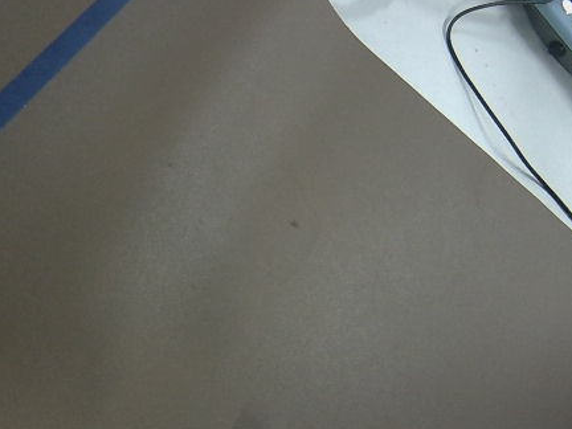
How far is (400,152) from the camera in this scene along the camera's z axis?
319 millimetres

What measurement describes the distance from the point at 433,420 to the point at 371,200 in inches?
4.09

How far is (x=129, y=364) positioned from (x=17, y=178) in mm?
79

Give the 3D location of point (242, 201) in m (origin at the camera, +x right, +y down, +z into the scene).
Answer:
(-0.018, -0.005, 0.263)

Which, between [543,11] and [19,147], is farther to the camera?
[543,11]

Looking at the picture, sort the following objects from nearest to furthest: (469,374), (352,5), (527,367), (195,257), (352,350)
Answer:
(195,257), (352,350), (469,374), (527,367), (352,5)

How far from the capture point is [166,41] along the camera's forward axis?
27.1 cm

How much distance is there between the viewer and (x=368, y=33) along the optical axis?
0.496 meters

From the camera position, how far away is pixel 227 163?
0.265 meters

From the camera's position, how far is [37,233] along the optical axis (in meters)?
0.216

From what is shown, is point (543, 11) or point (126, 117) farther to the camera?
point (543, 11)

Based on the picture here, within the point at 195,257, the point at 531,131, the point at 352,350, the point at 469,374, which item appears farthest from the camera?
the point at 531,131

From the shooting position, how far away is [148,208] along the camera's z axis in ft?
0.789

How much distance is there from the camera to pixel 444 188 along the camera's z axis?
1.069ft

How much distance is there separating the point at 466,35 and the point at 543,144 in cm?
11.9

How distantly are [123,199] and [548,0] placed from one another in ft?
1.632

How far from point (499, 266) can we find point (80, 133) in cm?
22.0

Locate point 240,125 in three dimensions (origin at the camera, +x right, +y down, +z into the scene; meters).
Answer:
(-0.020, -0.040, 0.276)

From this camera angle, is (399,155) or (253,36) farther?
(399,155)

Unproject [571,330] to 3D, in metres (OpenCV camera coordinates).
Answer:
(0.153, 0.063, 0.338)

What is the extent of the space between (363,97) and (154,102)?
114 mm

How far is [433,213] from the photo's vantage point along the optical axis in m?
0.316

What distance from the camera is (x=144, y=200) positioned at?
24.1 centimetres
